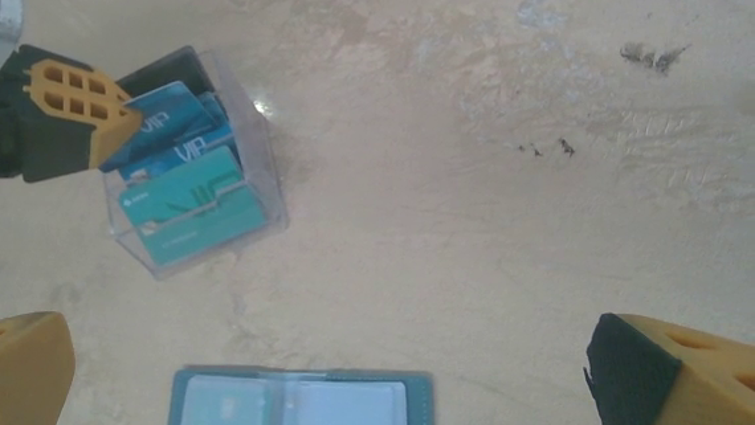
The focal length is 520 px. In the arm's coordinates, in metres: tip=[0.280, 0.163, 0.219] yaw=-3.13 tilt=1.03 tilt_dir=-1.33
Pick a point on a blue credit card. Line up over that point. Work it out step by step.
Blue credit card: at (174, 113)
Where the gripper would land: (481, 408)
Gap right in the picture: about -0.160 m
Gap up in the picture: about 0.170 m
Picture right, in the arm's axes = (cos(yaw), sin(yaw)) = (cos(-3.13), sin(-3.13)) = (-1.000, -0.012)
Picture up, in the arm's axes = (-sin(yaw), cos(yaw)) = (0.012, -1.000)
Move = gap right * picture right + gap up * picture up = -0.160 * (-1.000, -0.012) + 0.170 * (0.012, -1.000) = (0.162, -0.168) m
New position = tip + move = (0.280, 0.163) + (0.162, -0.168) = (0.442, -0.005) m
Distance to move = sqrt(0.162^2 + (-0.168)^2) = 0.233 m
Lined up to begin with (within 0.02 m)? 0.233 >= 0.02, so no
